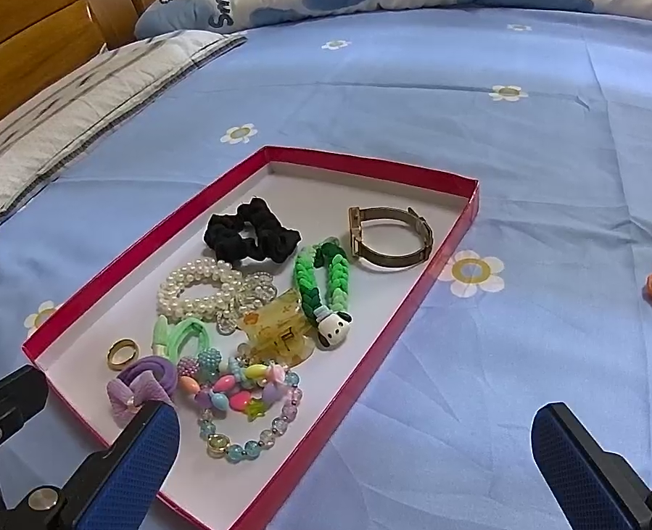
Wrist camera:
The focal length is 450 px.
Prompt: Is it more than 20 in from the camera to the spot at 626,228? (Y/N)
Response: N.

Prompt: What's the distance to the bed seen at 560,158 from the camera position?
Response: I'd say 14.0 in.

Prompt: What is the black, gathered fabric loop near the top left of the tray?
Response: A hair scrunchie

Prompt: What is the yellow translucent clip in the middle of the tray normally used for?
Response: Holding hair in place

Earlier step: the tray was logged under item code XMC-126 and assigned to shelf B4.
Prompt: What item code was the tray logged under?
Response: XMC-126

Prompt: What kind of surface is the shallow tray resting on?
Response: It is resting on a bed covered with a light blue sheet with a flower print.

